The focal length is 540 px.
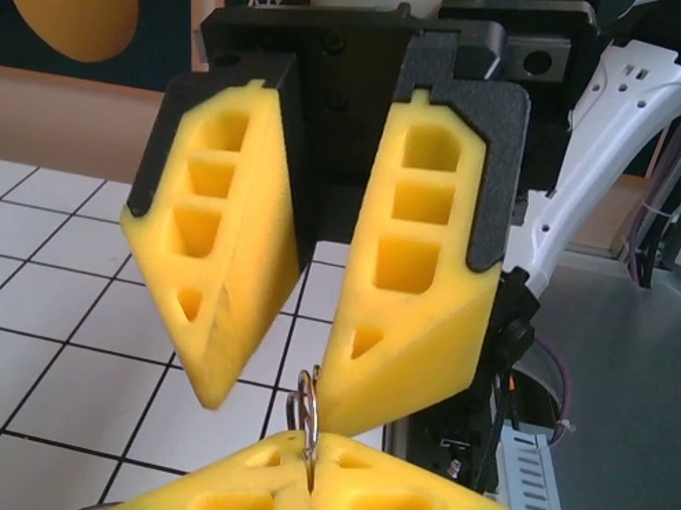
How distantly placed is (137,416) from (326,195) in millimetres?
354

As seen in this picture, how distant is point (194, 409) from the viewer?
1.474 feet

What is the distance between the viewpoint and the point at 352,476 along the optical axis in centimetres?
7.4

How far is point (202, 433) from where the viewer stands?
1.415 ft

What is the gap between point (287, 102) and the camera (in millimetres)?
122

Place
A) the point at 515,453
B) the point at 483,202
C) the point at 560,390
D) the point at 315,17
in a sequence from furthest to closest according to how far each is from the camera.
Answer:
the point at 560,390 > the point at 515,453 > the point at 315,17 > the point at 483,202

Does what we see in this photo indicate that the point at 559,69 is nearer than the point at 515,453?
Yes

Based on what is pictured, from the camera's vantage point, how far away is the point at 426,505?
0.070m

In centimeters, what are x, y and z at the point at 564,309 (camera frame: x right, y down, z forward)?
(25.7, 6.3, 64.2)

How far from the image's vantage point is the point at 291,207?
0.133 meters

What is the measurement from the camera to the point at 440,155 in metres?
0.109

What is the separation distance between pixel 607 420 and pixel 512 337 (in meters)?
0.182

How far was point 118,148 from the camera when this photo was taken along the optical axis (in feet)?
2.511

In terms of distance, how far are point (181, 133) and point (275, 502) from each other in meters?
0.076

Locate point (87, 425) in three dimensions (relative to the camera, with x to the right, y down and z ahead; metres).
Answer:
(-0.204, 0.138, 0.418)

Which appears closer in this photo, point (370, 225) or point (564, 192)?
point (370, 225)

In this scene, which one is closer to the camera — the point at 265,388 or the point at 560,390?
the point at 265,388

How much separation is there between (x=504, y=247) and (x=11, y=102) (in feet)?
2.803

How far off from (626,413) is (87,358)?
0.502 m

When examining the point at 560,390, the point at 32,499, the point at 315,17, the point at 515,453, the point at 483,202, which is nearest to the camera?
the point at 483,202

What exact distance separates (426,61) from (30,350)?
481 millimetres

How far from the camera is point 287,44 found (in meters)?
0.129

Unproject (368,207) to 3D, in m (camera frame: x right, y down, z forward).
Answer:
(0.005, -0.009, 0.100)
